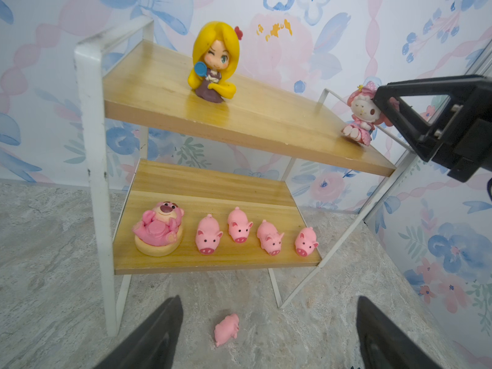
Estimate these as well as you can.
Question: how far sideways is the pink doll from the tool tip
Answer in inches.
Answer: right: 4.1 inches

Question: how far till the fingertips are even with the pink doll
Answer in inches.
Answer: 7.1 inches

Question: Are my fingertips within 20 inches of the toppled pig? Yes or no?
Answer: yes

